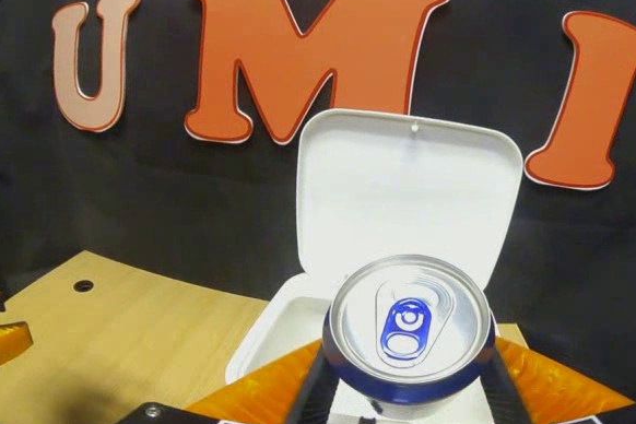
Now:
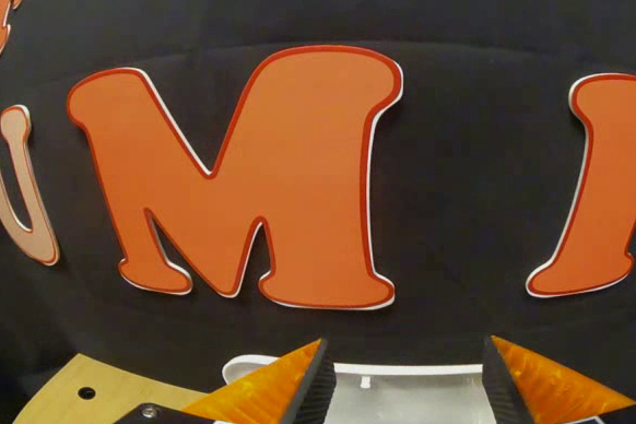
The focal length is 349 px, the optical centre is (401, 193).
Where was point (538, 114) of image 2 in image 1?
[539, 30]
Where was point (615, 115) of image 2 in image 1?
[597, 41]
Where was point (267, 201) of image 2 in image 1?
[340, 58]
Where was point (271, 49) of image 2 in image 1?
out of view
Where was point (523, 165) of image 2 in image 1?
[527, 62]
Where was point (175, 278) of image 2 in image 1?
[238, 125]
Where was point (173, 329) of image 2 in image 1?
[210, 191]
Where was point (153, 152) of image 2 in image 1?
[259, 18]
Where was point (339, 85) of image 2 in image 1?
out of view
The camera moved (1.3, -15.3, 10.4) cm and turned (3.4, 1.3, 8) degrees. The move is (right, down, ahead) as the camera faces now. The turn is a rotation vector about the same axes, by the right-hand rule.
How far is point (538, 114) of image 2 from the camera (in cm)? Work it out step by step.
Match in image 1: (539, 30)
Lens distortion: too large to triangulate
Depth ≈ 28.0 cm
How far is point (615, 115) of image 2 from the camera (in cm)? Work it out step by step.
Match in image 1: (597, 41)
Lens distortion: too large to triangulate
Depth ≈ 28.0 cm
